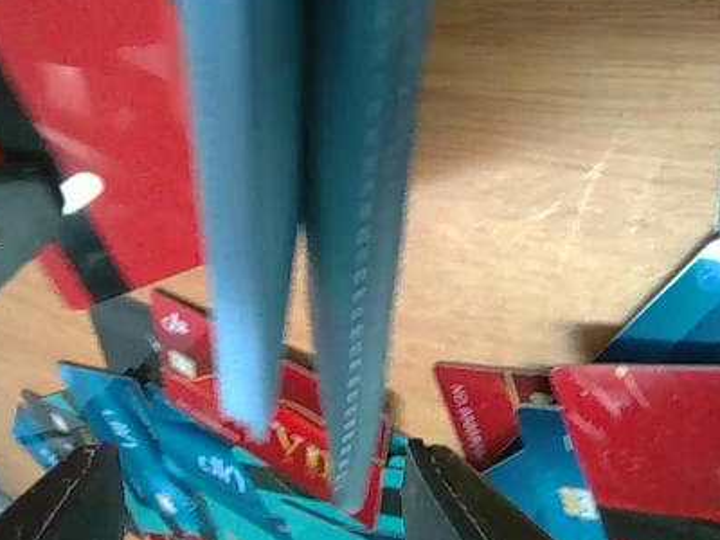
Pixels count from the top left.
Which way should you move, and how far in each direction, so you point directly at the red credit card seen at <44, 45>?
Answer:
Left by 4.3cm / up by 4.4cm
find the forward offset of the red credit card seen at <44, 45> from the fingertips along the gripper's axis
Answer:
Roughly 6.8cm
